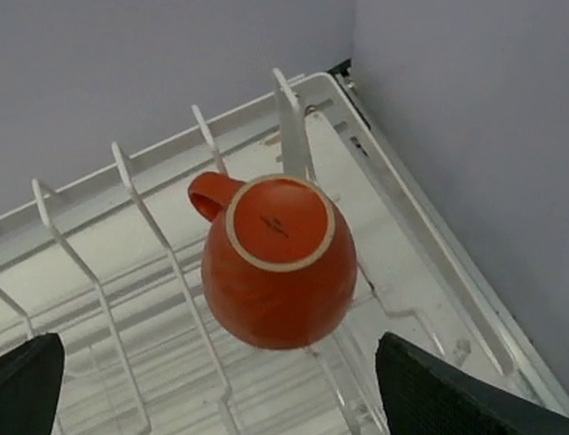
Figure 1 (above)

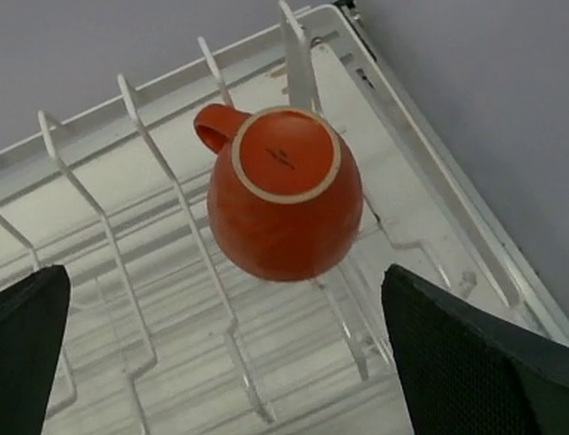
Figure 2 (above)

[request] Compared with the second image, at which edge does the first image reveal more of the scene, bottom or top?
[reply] Top
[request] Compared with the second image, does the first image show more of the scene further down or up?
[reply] Up
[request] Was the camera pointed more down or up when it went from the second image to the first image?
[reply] Up
